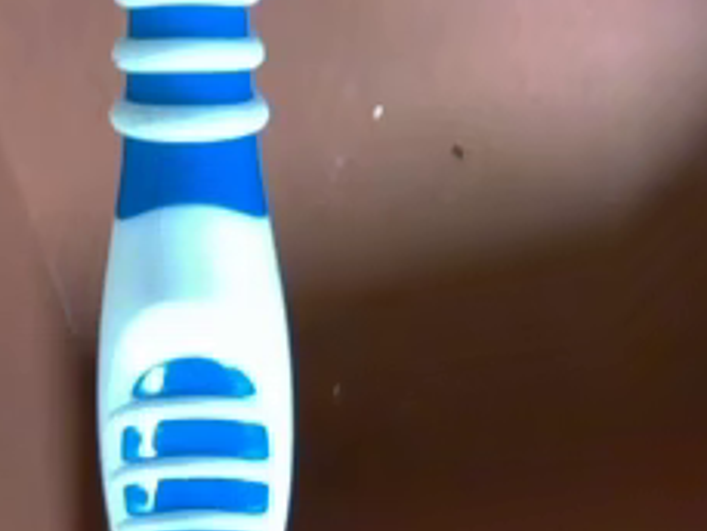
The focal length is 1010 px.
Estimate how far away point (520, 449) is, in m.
0.214
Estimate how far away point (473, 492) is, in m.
0.208
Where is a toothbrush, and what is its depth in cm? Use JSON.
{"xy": [196, 421], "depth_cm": 7.7}
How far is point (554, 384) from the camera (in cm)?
20.6
